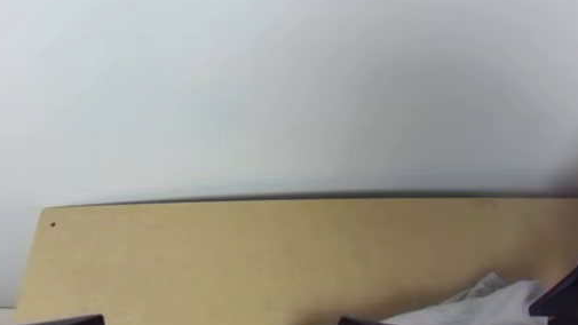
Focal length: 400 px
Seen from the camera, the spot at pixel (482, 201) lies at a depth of 521 mm.
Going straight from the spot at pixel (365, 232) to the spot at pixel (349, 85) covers 178 mm.
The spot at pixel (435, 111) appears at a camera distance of 431 mm.
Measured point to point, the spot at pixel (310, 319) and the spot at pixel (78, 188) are 312 mm apart.
